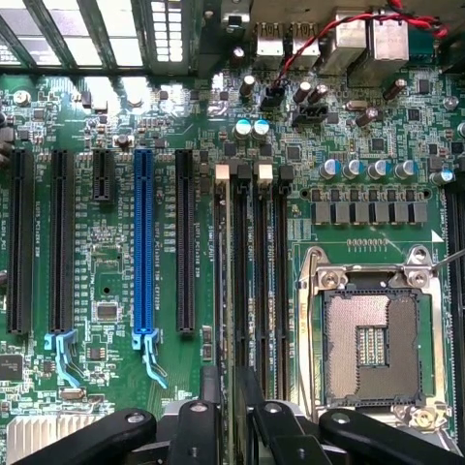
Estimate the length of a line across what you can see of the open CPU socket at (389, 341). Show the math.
True size ≈ 7.8 cm
Opposite edges: (296, 342), (443, 341)
Size in pixels = sqrt((443 - 296)^2 + (342 - 341)^2) = 147 px
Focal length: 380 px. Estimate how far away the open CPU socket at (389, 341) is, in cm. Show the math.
Distance = focal length * true size / size in pixels = 380 * 7.8 / 147 = 20.2 cm
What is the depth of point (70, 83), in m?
0.199
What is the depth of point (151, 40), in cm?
17.1
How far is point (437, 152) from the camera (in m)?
0.204
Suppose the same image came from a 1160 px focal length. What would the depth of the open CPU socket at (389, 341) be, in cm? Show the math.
Distance = focal length * true size / size in pixels = 1160 * 7.8 / 147 = 61.6 cm
